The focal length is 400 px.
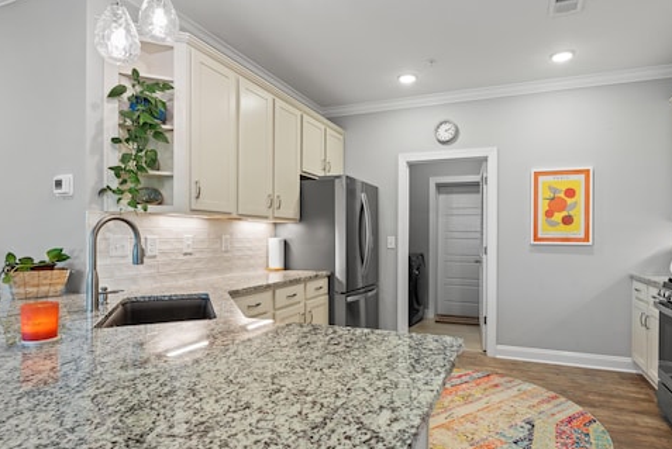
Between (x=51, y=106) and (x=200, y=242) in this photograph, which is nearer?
(x=51, y=106)

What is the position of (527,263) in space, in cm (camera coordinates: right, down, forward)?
(178, 37, 359)

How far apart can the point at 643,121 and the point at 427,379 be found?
366cm

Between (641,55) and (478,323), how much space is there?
360 centimetres

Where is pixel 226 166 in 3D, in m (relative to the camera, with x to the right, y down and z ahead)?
(-0.72, -0.38, 2.74)

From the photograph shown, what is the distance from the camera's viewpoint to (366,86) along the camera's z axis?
383cm

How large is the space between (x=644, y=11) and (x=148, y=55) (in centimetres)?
305

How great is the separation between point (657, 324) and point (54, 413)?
335 centimetres

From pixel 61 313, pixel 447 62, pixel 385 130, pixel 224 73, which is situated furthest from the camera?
pixel 385 130

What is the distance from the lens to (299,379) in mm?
765

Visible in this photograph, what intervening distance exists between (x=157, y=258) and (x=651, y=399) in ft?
11.5

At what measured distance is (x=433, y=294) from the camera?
578 centimetres

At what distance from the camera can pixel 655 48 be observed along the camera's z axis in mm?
2888

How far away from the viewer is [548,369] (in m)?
3.31

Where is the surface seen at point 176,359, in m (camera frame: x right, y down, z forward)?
(-0.35, 0.30, 0.91)

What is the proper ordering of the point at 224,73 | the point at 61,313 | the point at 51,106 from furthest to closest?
the point at 224,73, the point at 51,106, the point at 61,313

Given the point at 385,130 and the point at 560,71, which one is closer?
the point at 560,71

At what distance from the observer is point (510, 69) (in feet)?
11.0

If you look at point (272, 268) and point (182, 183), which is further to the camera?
point (272, 268)

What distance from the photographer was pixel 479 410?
2545 mm

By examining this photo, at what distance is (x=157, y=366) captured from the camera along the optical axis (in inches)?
34.0

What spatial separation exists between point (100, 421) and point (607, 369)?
12.7ft

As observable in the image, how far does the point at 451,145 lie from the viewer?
12.9 feet
